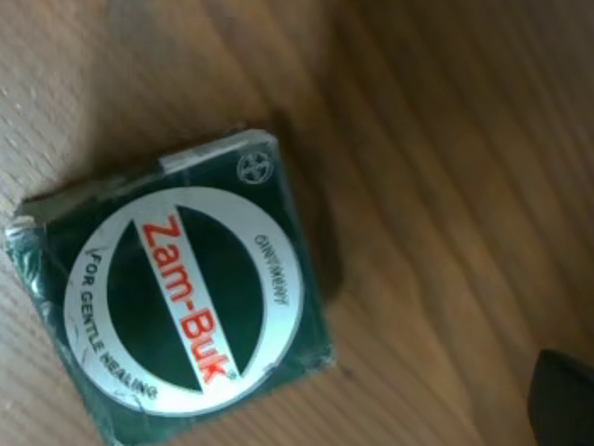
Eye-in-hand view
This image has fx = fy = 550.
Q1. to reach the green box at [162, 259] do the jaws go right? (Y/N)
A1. N.

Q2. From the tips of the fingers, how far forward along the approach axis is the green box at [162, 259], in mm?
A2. Around 33 mm.

